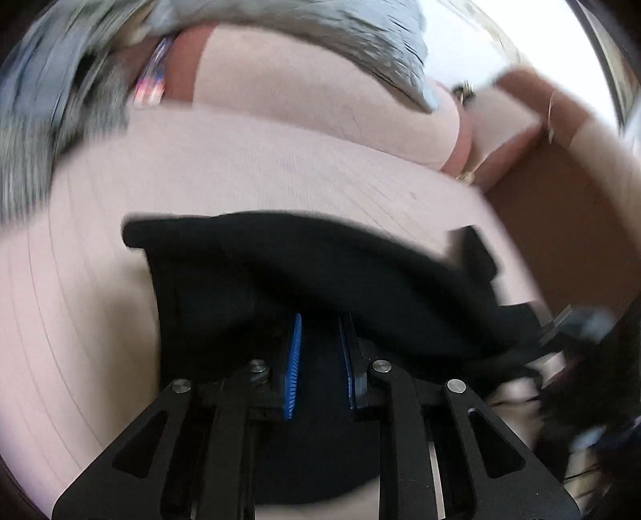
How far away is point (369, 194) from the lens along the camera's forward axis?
0.345 meters

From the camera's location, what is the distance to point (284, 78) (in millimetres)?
367

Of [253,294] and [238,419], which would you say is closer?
[238,419]

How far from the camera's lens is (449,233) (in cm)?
37.3

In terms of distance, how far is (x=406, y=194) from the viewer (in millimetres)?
392

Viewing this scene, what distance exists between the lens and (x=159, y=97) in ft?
1.053

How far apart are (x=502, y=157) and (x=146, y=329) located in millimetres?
860

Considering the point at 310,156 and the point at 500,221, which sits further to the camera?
the point at 500,221

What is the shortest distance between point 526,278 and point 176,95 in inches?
34.52

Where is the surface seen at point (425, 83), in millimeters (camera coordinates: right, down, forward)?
(229, -373, 382)

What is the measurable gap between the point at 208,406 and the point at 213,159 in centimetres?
28.9

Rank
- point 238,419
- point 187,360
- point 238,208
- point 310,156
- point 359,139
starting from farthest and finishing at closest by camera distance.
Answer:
point 359,139
point 310,156
point 238,208
point 187,360
point 238,419

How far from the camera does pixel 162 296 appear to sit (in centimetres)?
13.5

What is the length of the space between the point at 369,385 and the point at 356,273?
6.5cm

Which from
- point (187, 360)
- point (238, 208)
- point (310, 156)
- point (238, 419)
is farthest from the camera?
point (310, 156)

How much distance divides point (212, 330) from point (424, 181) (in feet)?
1.627

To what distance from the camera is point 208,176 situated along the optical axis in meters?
0.252

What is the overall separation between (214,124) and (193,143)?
3.04 inches

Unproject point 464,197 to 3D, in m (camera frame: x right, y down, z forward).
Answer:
(0.376, -0.161, 0.530)

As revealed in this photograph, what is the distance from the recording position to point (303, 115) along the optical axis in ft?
1.393

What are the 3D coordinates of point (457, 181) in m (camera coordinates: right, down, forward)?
(0.404, -0.230, 0.597)

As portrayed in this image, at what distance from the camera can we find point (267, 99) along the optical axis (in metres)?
0.390

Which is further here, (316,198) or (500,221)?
(500,221)
